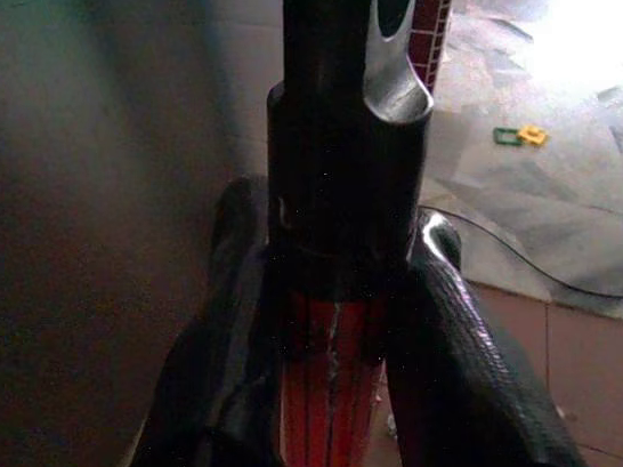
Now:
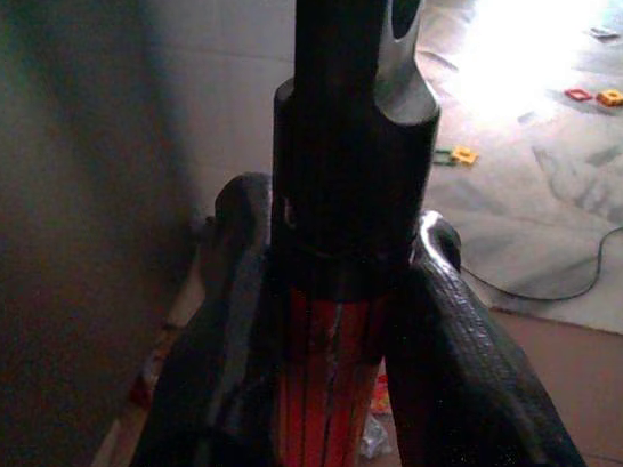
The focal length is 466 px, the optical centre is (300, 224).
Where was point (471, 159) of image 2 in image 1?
[540, 139]
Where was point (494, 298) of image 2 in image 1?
[554, 292]
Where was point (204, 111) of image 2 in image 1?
[257, 86]
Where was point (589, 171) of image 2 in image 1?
out of view
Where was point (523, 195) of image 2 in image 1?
[596, 181]
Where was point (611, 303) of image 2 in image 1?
out of view
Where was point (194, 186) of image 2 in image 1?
[246, 162]
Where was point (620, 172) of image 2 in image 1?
out of view
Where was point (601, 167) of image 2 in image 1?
out of view
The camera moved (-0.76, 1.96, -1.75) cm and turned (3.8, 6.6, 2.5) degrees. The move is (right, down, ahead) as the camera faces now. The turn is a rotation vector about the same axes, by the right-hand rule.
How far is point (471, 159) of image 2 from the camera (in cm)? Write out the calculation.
Match in image 1: (540, 139)
Lens distortion: small
Corrected for the turn = (540, 139) rotated by (-3.8, -6.6, -2.5) degrees = (471, 165)
Disparity in y = 165 - 159 = 6 px, too small to triangulate
Estimated depth: about 136.8 cm
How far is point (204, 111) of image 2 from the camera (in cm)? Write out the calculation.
Match in image 1: (257, 86)
Lens distortion: small
Corrected for the turn = (257, 86) rotated by (-3.8, -6.6, -2.5) degrees = (198, 120)
Disparity in y = 120 - 111 = 9 px, too small to triangulate
Estimated depth: about 84.4 cm
